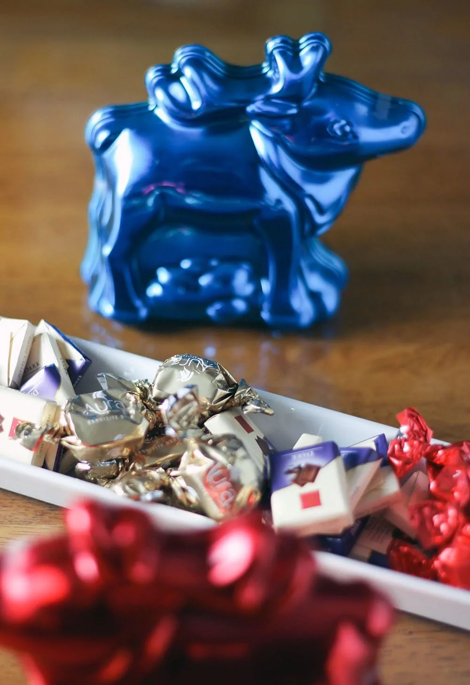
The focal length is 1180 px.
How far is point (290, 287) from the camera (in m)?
0.51
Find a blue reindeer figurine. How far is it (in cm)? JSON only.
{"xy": [232, 187], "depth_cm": 48.8}
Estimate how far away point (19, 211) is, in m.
0.60
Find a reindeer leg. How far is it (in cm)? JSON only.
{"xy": [285, 271], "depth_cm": 50.6}
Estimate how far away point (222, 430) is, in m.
0.42
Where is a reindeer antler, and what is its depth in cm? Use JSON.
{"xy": [237, 83], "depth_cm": 47.6}
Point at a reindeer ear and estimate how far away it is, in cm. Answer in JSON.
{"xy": [271, 108], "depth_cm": 47.2}
